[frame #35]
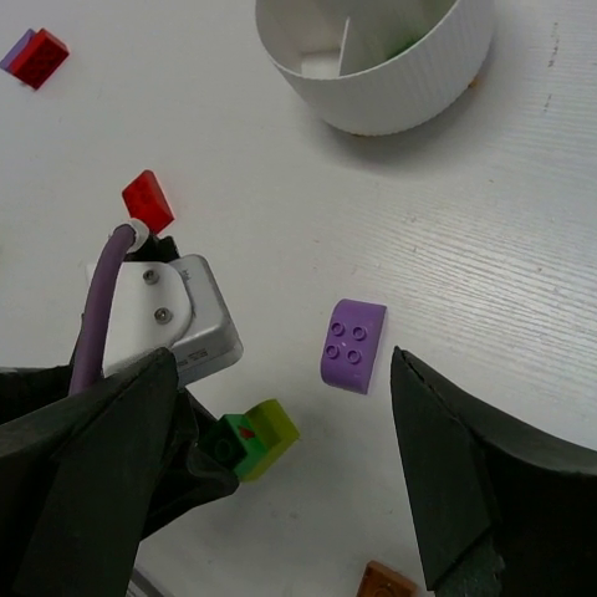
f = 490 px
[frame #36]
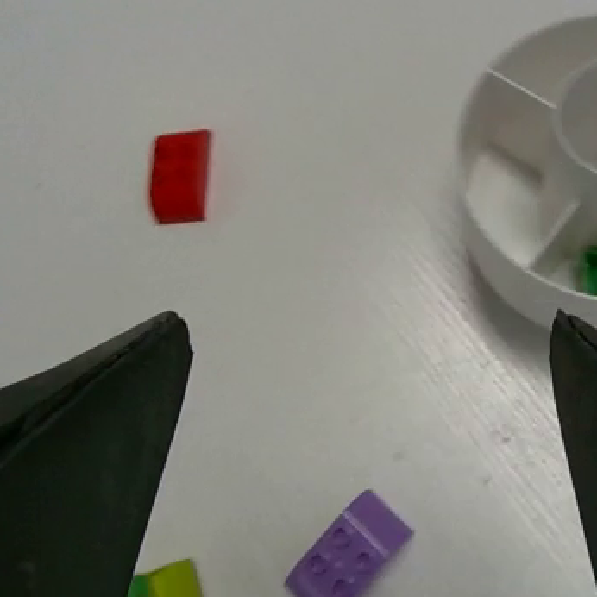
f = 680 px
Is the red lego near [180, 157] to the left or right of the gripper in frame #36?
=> left
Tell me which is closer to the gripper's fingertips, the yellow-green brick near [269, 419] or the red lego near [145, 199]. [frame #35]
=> the yellow-green brick
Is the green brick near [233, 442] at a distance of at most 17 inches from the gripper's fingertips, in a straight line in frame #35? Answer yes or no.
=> yes
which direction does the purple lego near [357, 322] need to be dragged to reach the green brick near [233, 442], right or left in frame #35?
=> left
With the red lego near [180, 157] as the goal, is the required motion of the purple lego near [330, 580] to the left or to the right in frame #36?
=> left
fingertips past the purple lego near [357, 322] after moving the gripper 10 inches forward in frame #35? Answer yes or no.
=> yes
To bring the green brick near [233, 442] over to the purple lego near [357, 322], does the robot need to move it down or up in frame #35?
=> up
